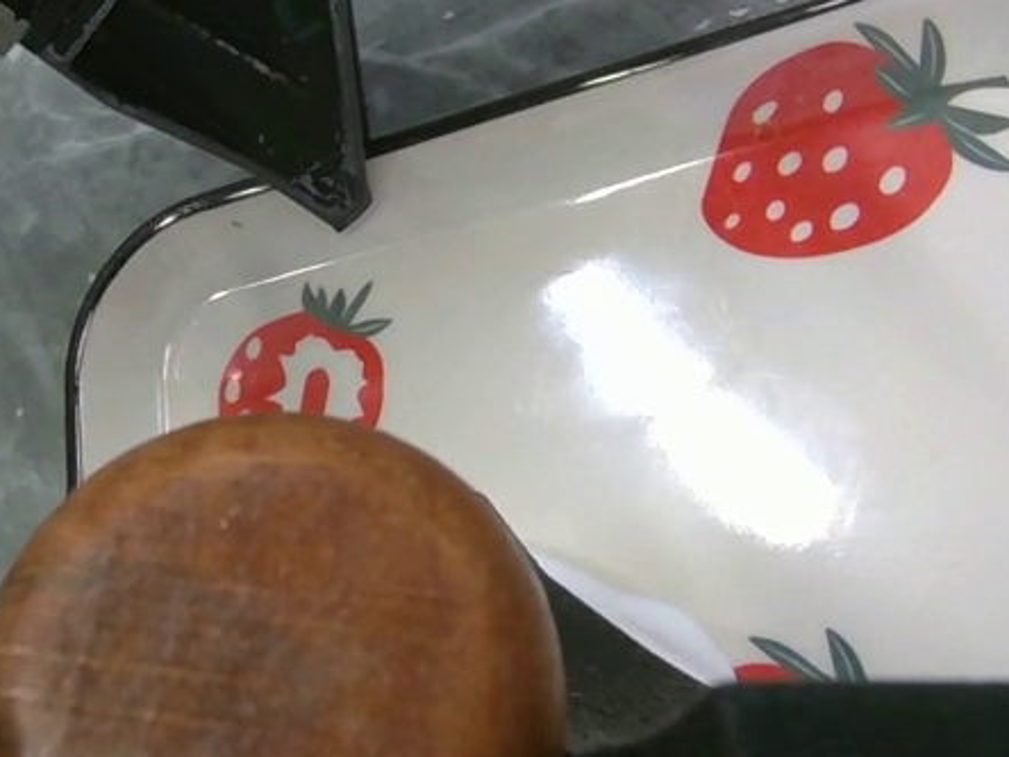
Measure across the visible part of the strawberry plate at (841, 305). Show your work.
Physical size ≈ 14.3 cm
Edge pixels: (697, 623), (828, 0)
Apparent size = √((828 - 697)² + (623 - 0)²) = 637 px
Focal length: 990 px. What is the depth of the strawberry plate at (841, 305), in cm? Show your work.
Depth = focal length × physical size / apparent size = 990 × 14.3 / 637 = 22.2 cm
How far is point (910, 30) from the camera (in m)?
0.22
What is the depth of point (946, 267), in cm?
20.3
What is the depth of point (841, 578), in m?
0.20
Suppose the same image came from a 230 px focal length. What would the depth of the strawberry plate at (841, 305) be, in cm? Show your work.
Depth = focal length × physical size / apparent size = 230 × 14.3 / 637 = 5.2 cm
